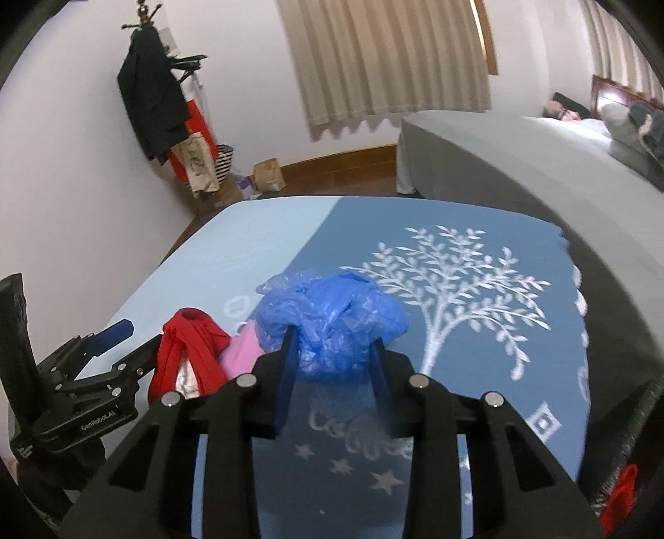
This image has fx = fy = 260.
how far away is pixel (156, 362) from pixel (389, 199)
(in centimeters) 34.7 centimeters.
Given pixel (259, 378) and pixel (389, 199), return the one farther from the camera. Pixel (389, 199).
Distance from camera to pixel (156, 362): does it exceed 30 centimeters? Nope.
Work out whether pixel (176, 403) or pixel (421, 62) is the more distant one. Pixel (421, 62).
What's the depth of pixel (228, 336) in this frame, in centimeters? 19.7 centimeters.
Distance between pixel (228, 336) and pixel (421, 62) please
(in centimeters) 211.8 centimeters.
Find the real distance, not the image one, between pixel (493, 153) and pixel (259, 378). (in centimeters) 86.2 centimeters.
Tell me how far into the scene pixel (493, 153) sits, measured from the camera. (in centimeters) 62.2 centimeters.
